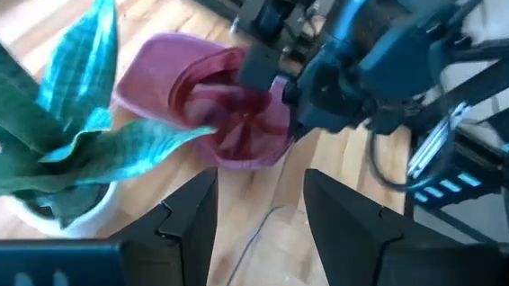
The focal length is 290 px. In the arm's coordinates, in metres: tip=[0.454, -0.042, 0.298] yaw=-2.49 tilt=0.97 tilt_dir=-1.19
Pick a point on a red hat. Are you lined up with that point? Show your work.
Red hat: at (222, 103)
Spot straight below the gripper: (163, 275)
Offset right in the picture ≈ 0.052 m
Offset up in the picture ≈ 0.240 m
Picture right, in the arm's axes = (cos(yaw), sin(yaw)) = (cos(-2.49), sin(-2.49)) = (-0.795, -0.606)
Picture up, in the arm's axes = (-sin(yaw), cos(yaw)) = (0.606, -0.795)
Move = offset right * picture right + offset up * picture up = 0.052 * (-0.795, -0.606) + 0.240 * (0.606, -0.795) = (0.104, -0.222) m
Target = tip + move = (0.454, -0.042) + (0.104, -0.222) = (0.558, -0.264) m
Distance to move = sqrt(0.104^2 + (-0.222)^2) = 0.245 m
Lined up (within 0.02 m)? 0.245 >= 0.02, so no
